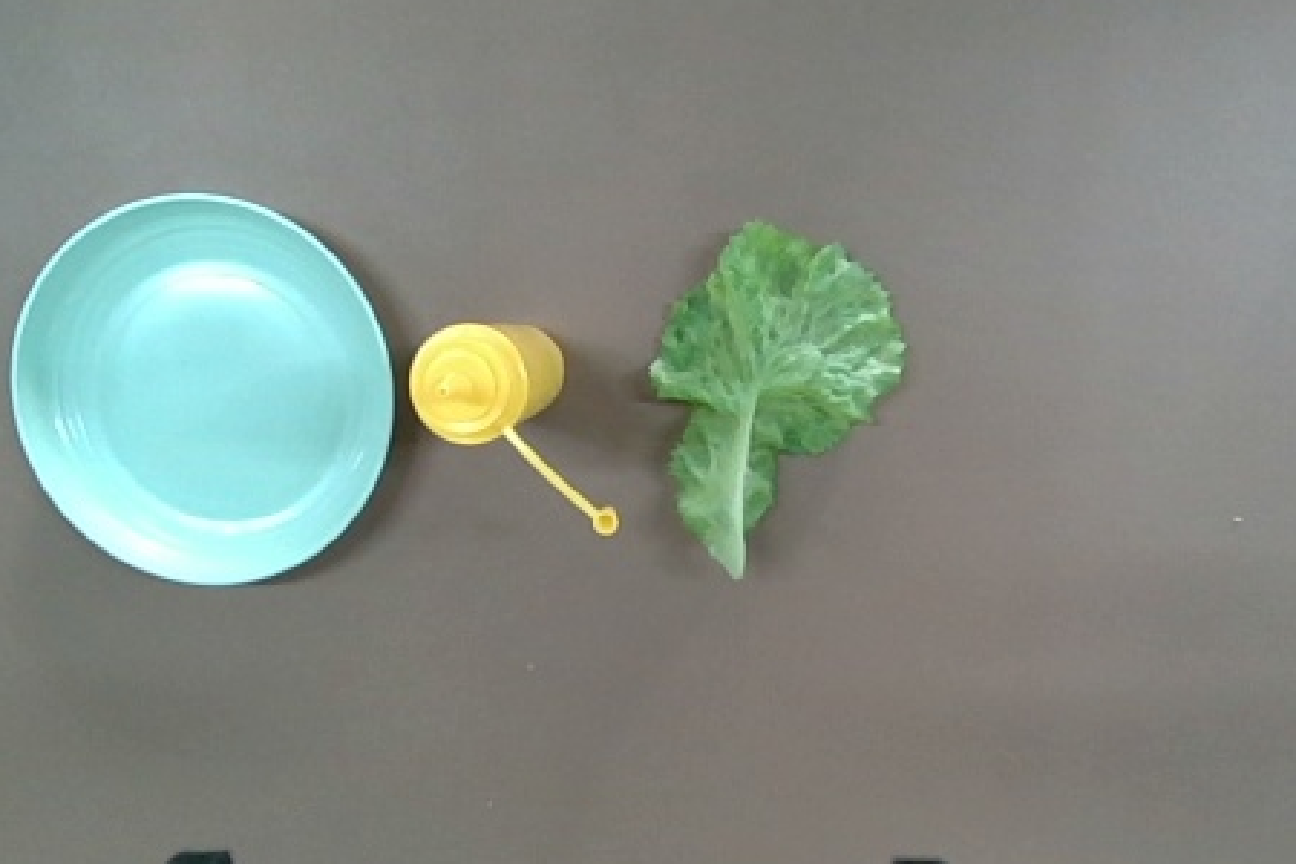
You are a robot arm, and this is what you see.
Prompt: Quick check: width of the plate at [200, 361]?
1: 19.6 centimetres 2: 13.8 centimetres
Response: 1

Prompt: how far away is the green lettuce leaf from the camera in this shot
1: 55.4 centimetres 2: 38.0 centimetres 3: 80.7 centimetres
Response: 1

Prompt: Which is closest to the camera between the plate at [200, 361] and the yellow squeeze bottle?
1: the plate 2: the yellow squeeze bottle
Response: 2

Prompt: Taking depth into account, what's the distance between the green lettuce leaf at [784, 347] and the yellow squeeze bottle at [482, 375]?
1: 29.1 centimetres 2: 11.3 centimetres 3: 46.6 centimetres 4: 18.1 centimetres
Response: 4

